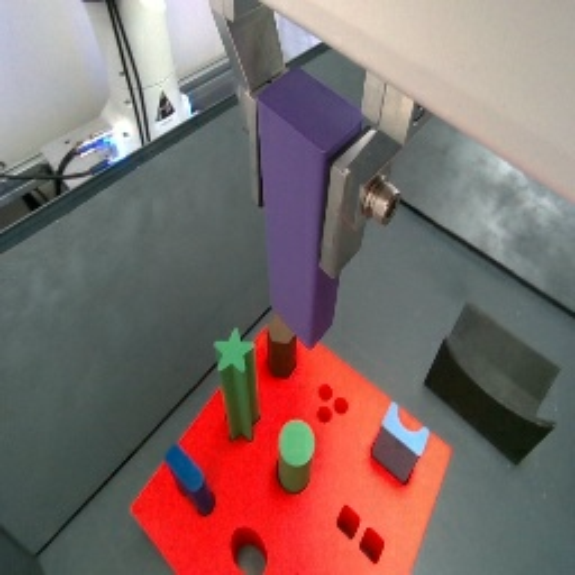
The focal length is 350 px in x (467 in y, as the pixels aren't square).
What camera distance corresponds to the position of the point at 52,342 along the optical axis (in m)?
0.362

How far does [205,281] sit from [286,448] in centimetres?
21.2

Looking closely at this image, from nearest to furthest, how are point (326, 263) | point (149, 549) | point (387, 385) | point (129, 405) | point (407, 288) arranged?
1. point (326, 263)
2. point (149, 549)
3. point (129, 405)
4. point (387, 385)
5. point (407, 288)

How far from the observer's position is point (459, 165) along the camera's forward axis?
58.9cm

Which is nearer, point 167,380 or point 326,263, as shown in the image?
point 326,263

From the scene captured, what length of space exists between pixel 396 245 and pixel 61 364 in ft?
1.609

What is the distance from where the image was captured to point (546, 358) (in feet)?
1.419

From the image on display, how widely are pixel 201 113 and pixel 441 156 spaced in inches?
15.95

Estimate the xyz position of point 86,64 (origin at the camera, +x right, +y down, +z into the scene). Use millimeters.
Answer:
(-432, -377, 774)

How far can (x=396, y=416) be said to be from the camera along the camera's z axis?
32.6 centimetres

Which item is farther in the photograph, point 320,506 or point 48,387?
point 48,387

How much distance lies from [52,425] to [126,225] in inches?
6.97

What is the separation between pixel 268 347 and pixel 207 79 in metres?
0.743

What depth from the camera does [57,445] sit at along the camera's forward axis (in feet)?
1.193

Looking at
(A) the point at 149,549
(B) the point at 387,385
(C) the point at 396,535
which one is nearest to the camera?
(C) the point at 396,535

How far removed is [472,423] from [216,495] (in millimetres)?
307

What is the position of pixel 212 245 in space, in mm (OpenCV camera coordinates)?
(-90, -43, 463)

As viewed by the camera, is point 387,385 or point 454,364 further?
point 387,385

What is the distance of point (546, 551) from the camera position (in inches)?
14.16

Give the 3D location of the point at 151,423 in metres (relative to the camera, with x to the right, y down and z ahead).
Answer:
(-0.153, 0.119, 0.415)

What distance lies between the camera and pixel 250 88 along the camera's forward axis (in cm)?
13.2

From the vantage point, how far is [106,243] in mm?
391

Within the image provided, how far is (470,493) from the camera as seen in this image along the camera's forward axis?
0.388 m
